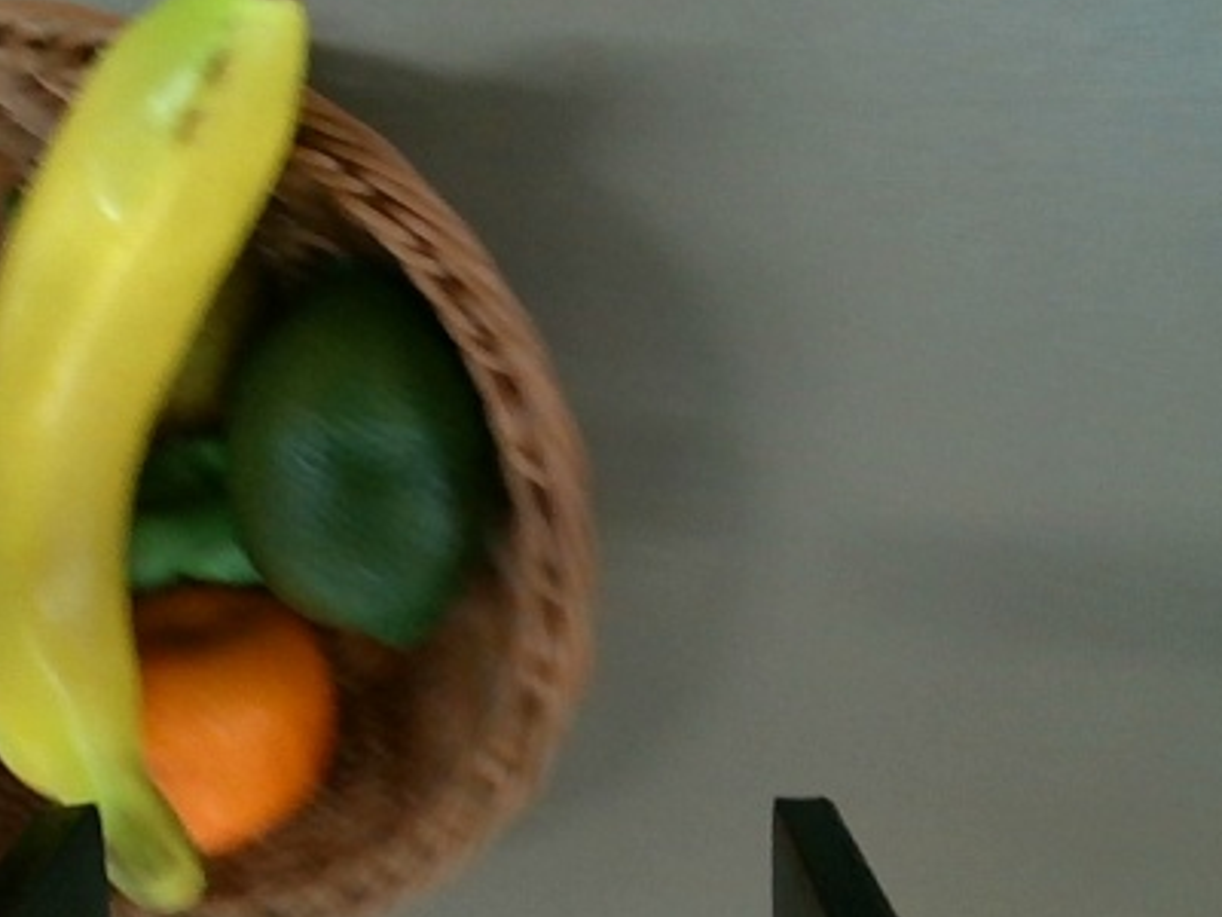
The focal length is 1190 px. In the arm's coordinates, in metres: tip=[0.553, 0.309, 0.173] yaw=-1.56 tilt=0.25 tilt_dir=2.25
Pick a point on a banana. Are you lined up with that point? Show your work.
Banana: pixel (175, 139)
Where the gripper would land: (555, 544)
Offset right in the picture ≈ -0.064 m
Offset up in the picture ≈ 0.090 m
Picture right, in the arm's axes = (cos(yaw), sin(yaw)) = (cos(-1.56), sin(-1.56)) = (0.011, -1.000)
Picture up, in the arm's axes = (-sin(yaw), cos(yaw)) = (1.000, 0.011)
Move = offset right * picture right + offset up * picture up = -0.064 * (0.011, -1.000) + 0.090 * (1.000, 0.011) = (0.089, 0.065) m
Target = tip + move = (0.553, 0.309) + (0.089, 0.065) = (0.642, 0.374) m
Length of the move = sqrt(0.089^2 + 0.065^2) = 0.110 m
Lined up (within 0.02 m)? 0.110 >= 0.02, so no
